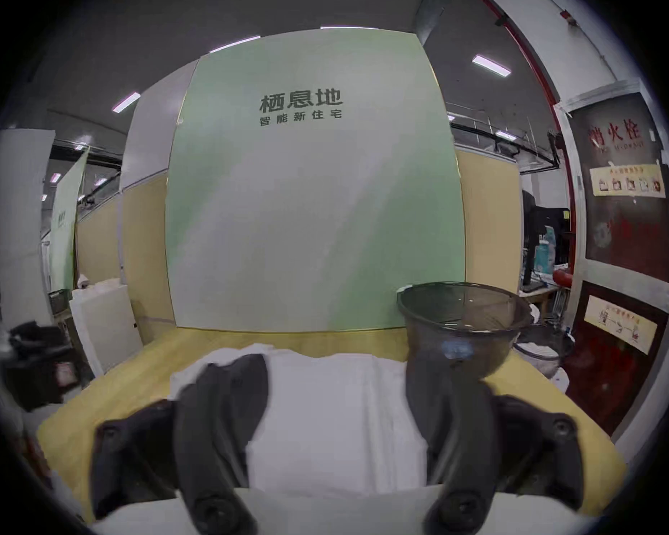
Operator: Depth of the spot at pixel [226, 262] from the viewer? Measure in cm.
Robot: I'd estimate 64.1 cm.
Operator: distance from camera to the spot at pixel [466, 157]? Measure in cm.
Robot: It's 61.7 cm away.
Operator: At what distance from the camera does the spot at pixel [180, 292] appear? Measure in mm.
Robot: The camera is 651 mm from the spot at pixel [180, 292].
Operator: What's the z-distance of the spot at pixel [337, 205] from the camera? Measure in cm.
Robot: Approximately 62.4 cm.
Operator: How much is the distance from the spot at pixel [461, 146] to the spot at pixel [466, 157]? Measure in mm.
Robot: I'd say 49 mm.
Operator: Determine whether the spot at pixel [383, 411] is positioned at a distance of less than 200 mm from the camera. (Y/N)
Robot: N
